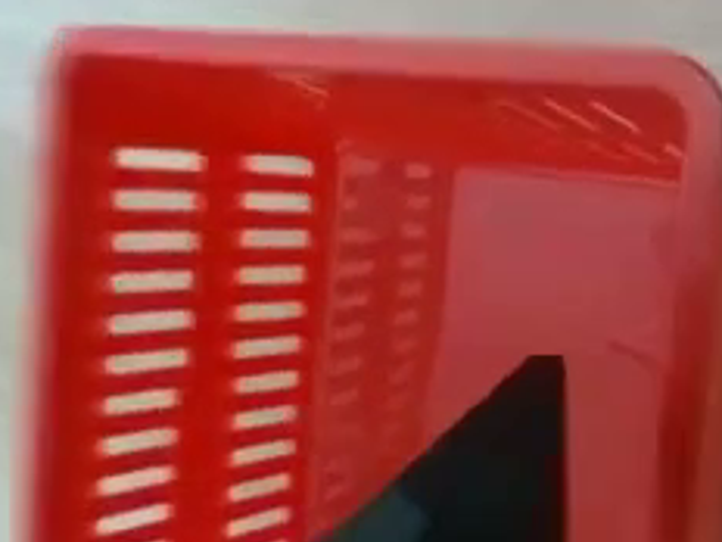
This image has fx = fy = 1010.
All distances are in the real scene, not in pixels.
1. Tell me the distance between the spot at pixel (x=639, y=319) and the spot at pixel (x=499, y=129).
2 inches
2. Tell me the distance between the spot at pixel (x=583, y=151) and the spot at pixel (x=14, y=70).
7 inches
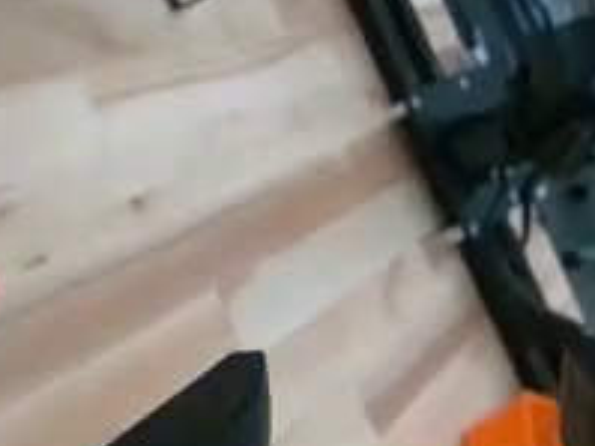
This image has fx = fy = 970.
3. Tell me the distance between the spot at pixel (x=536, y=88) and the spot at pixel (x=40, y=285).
17 inches
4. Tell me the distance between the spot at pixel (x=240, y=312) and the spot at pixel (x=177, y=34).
7 inches
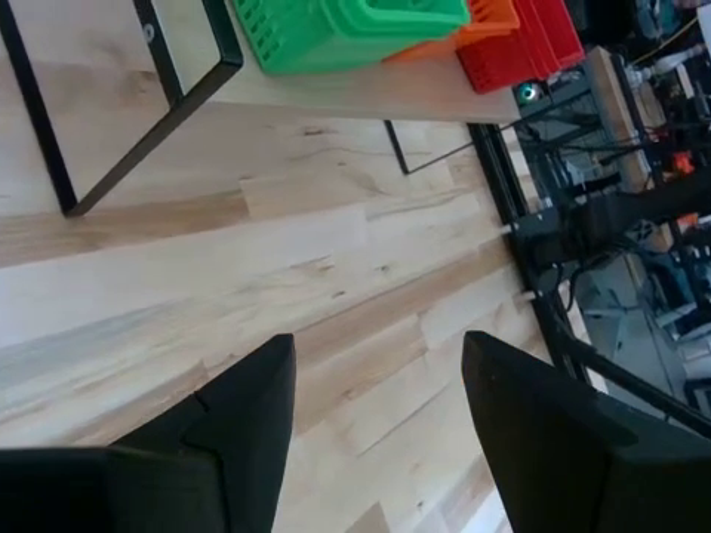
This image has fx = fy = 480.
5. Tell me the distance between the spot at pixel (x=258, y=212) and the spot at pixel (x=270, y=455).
13 inches
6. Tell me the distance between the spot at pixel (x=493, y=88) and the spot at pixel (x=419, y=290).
9 inches
